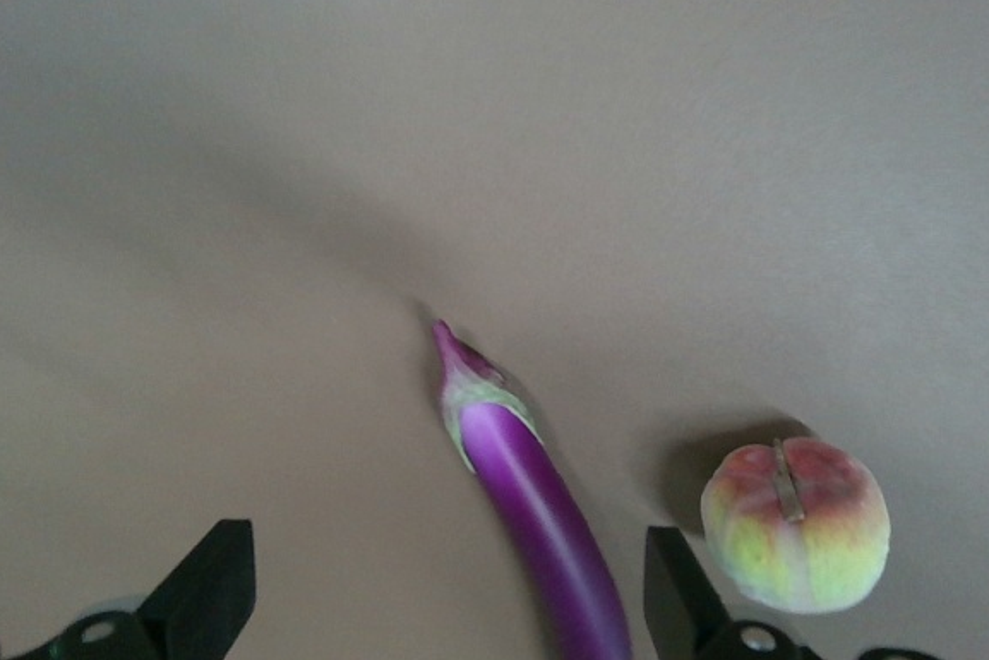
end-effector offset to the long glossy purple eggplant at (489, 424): 0 in right, 0 in up and 5 in forward
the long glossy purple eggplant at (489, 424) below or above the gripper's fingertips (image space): above
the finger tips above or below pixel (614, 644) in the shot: above
